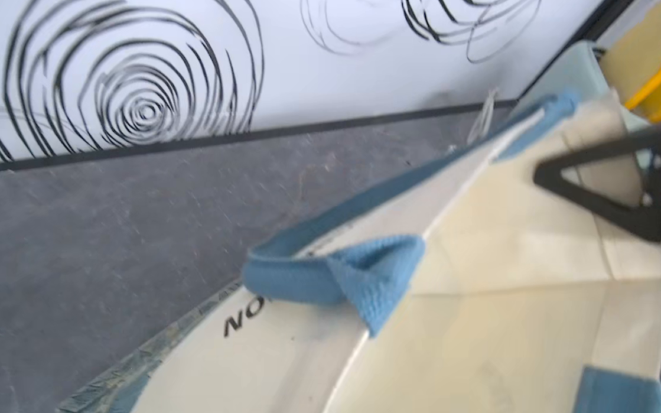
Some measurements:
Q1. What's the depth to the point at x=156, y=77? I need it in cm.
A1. 44.3

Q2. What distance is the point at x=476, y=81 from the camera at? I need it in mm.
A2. 786

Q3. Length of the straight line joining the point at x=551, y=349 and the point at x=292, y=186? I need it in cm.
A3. 31.3

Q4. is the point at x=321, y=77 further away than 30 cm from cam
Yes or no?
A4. Yes

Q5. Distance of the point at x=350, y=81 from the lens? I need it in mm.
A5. 619

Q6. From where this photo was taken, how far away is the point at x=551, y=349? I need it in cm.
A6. 29.1

